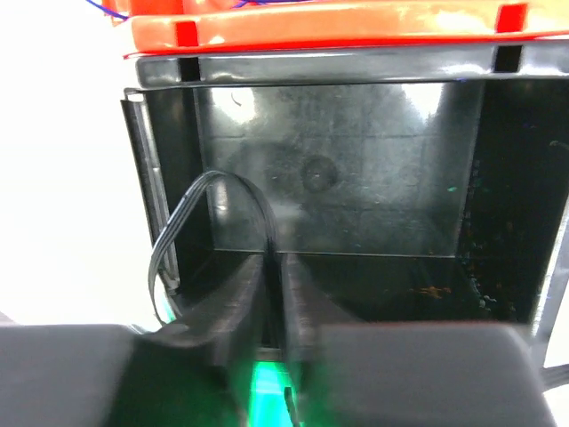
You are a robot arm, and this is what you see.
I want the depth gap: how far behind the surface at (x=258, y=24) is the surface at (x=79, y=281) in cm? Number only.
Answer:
15.5
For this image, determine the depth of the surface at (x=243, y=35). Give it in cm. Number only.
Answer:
10.2
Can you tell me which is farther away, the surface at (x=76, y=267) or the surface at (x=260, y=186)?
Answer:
surface at (x=76, y=267)
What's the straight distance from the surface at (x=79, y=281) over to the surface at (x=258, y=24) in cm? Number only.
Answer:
23.5
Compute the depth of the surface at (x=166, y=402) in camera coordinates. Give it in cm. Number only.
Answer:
5.5
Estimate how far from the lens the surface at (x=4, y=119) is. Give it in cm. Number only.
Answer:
21.0
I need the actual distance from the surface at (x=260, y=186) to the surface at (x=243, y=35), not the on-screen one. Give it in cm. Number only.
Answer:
10.6
